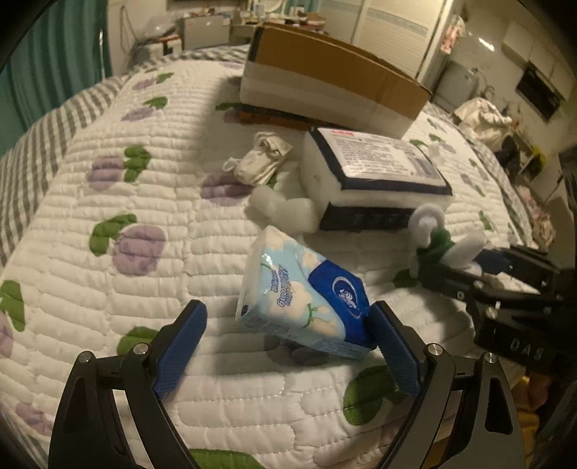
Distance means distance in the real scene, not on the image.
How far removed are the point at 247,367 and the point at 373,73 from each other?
265mm

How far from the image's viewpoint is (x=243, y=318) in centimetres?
7.8

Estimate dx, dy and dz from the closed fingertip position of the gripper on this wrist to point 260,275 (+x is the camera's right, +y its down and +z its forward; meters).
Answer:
(-0.009, -0.022, -0.047)

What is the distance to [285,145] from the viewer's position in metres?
0.185

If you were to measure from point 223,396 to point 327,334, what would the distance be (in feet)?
0.195

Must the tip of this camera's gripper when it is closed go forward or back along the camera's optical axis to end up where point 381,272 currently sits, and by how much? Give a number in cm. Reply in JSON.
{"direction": "forward", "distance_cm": 2.6}

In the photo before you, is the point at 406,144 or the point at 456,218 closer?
the point at 406,144

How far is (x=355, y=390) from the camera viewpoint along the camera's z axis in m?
0.086

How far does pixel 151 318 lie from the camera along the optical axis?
0.121m

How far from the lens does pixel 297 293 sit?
88mm

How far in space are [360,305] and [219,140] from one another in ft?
0.635

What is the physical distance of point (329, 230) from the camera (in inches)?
6.27

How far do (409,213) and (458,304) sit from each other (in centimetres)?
8.6

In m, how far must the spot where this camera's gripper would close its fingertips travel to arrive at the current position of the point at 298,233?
0.048

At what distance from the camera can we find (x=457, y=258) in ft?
0.365

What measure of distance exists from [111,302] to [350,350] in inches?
6.06

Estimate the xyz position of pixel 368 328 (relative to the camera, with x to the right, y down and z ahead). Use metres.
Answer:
(0.041, 0.043, 0.101)

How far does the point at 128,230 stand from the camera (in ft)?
0.466

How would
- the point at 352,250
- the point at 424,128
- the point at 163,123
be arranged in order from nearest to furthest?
1. the point at 352,250
2. the point at 163,123
3. the point at 424,128

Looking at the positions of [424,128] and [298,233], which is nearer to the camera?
[298,233]

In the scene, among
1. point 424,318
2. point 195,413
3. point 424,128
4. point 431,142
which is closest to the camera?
point 195,413

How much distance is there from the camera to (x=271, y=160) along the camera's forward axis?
17.9 cm

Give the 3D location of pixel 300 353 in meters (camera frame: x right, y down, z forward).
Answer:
(0.007, 0.057, 0.105)

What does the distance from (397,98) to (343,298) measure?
0.229m

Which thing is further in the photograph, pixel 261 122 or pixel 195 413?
pixel 261 122

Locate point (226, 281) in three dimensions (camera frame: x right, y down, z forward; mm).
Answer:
(-39, 25, 140)

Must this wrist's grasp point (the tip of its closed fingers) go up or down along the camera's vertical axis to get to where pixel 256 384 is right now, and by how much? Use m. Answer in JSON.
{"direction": "down", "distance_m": 0.033}
